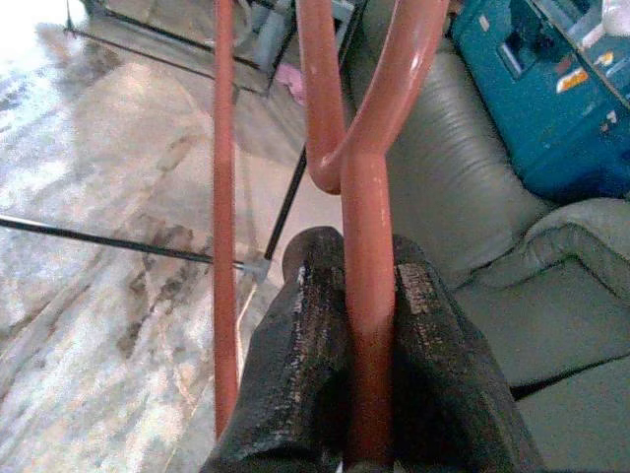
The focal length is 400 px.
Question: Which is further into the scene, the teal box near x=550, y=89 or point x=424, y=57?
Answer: the teal box near x=550, y=89

